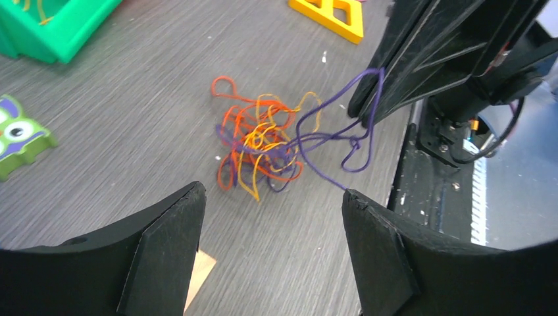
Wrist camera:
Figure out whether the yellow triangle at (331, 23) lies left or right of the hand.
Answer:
right
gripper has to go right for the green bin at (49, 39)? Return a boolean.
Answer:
False
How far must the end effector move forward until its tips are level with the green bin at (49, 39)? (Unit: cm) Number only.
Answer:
15.3
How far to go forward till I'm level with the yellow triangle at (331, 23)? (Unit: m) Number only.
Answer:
0.366
